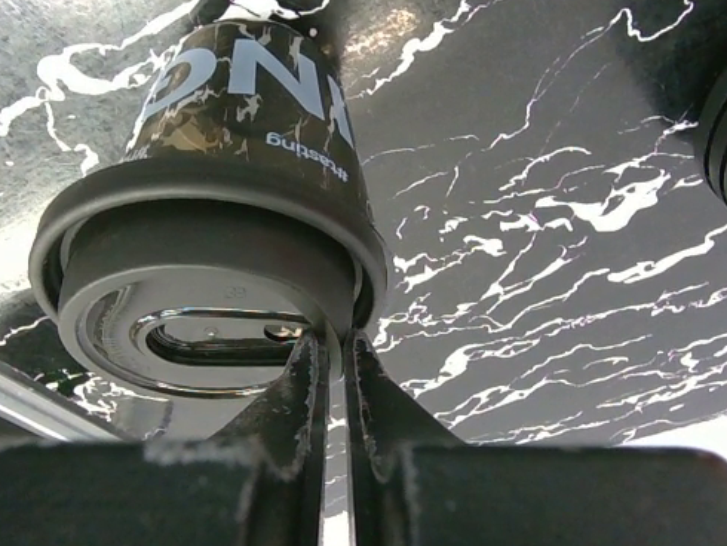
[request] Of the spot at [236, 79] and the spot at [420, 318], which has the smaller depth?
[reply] the spot at [236, 79]
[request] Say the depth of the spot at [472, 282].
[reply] 12 in
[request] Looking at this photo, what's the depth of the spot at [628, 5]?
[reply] 8 in
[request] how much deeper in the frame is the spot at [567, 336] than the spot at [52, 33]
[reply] 6 in
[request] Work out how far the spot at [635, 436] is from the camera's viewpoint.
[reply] 18 in
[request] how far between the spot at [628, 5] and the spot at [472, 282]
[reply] 6 in
